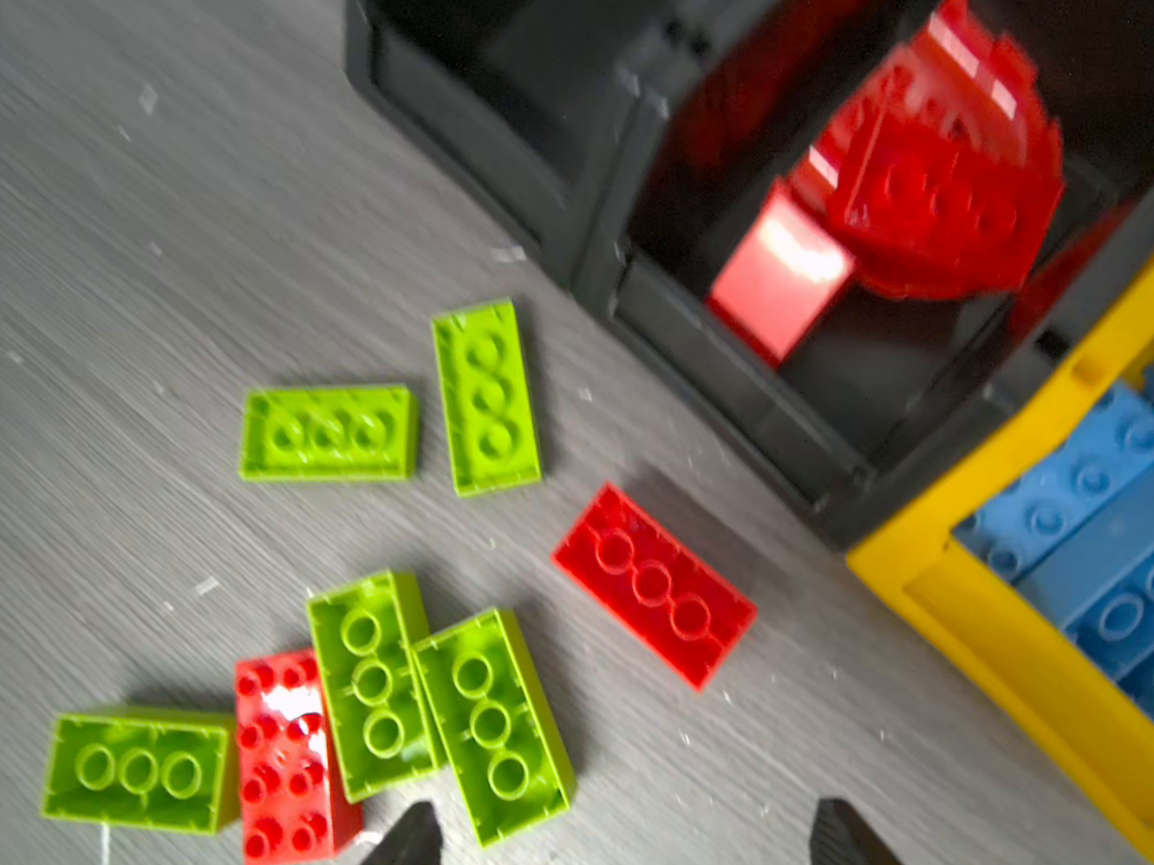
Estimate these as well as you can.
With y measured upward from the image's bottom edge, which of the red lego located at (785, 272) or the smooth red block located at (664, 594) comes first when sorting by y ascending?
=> The smooth red block
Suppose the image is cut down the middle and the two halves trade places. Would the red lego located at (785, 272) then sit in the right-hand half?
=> No
